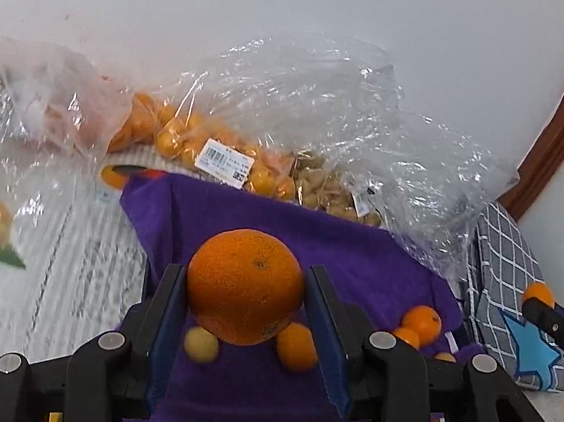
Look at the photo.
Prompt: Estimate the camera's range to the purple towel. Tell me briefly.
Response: Roughly 37.4cm.

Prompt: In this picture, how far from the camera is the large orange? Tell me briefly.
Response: It's 10.6cm away.

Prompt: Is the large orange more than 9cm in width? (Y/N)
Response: N.

